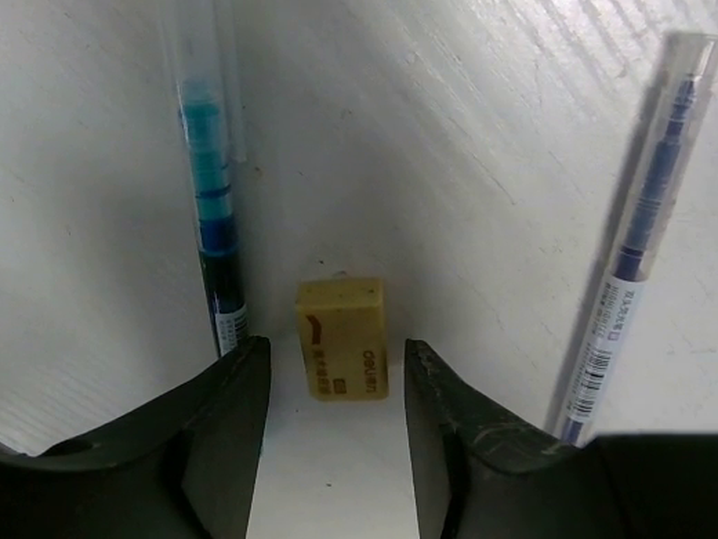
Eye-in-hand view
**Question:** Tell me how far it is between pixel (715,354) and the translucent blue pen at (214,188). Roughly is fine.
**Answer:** 0.14 meters.

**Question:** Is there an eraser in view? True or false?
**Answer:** True.

